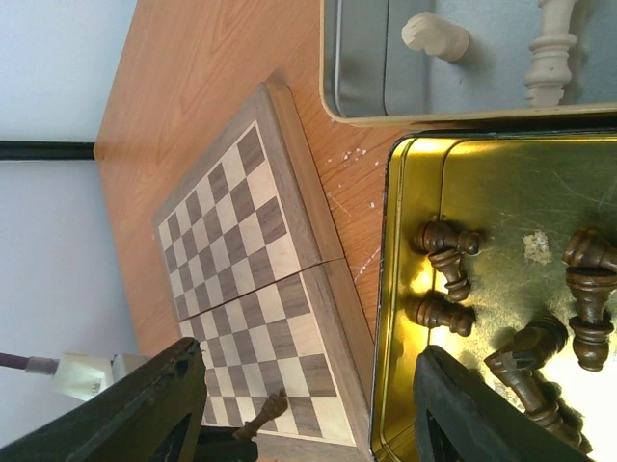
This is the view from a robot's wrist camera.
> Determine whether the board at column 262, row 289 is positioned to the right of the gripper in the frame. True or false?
false
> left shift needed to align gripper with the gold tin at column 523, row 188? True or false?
false
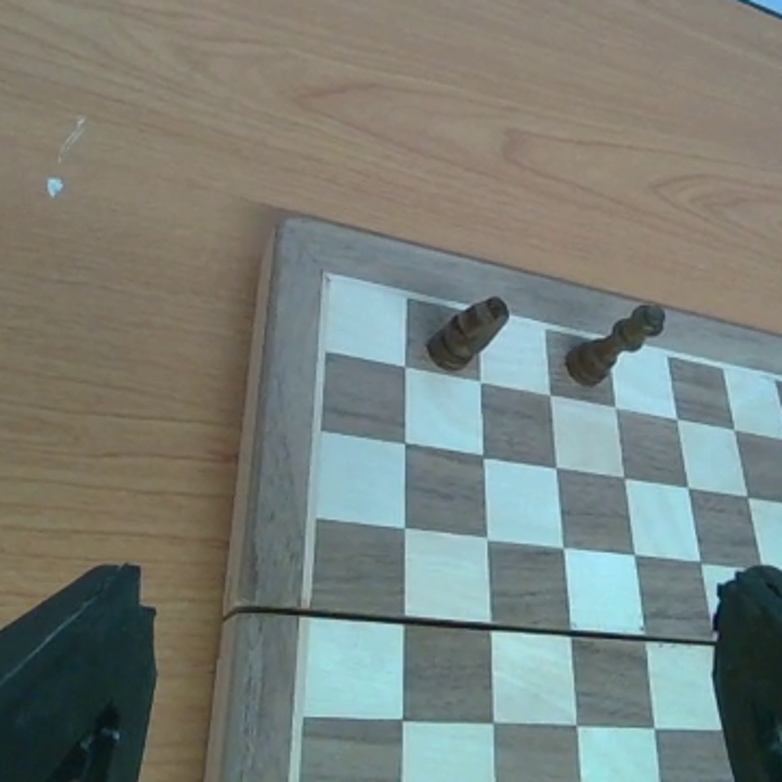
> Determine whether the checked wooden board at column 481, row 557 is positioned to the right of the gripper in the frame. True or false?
true
